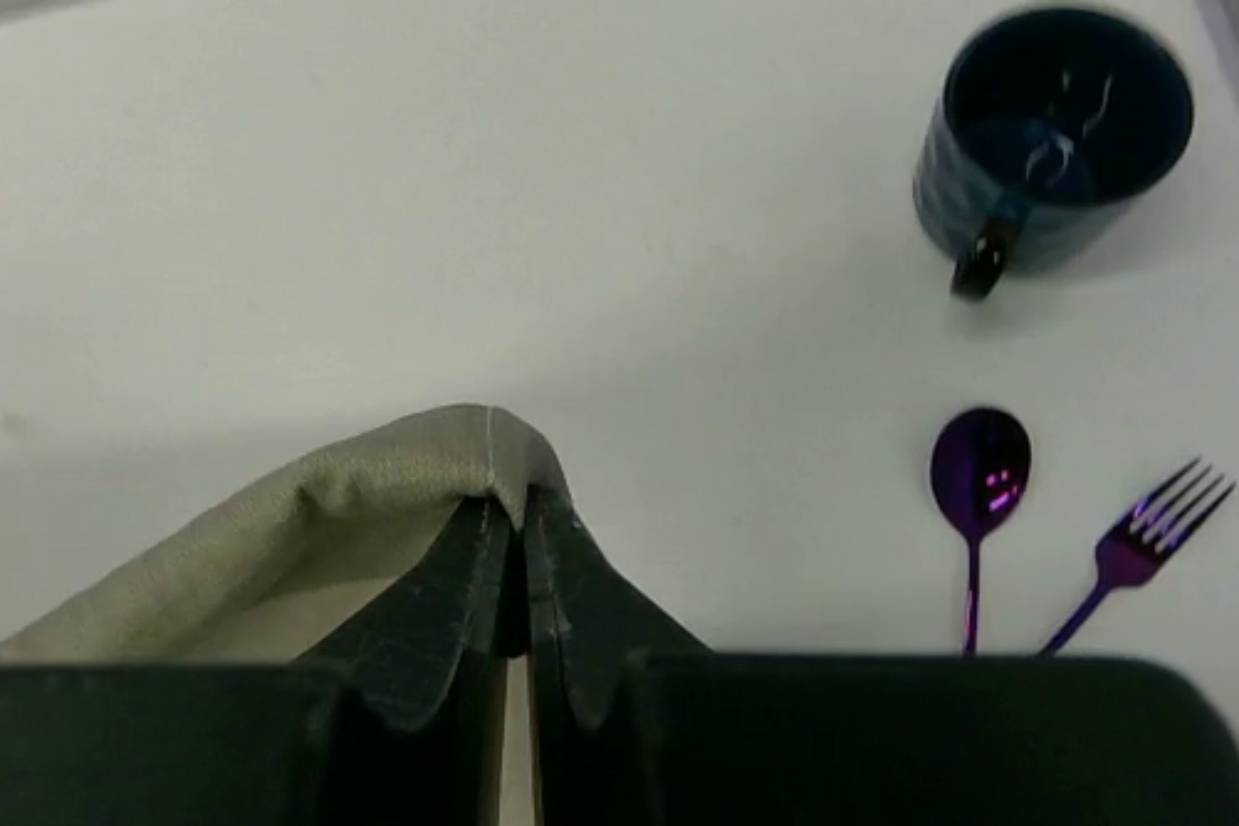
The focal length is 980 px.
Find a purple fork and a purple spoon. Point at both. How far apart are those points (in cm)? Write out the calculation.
Purple fork: at (1141, 535), depth ≈ 39.7 cm
Purple spoon: at (975, 485), depth ≈ 39.6 cm
Gap in the image plane ≈ 7.3 cm
Depth gap = 39.7 − 39.6 = 0.1 cm
Distance = √(gap in the image plane² + depth gap²) = √(7.3² + 0.1²) = 7.3 cm
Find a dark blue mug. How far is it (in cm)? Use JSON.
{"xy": [1057, 122], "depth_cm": 42.2}
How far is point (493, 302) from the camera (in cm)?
47.3
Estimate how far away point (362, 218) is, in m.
0.497
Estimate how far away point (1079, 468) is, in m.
0.409
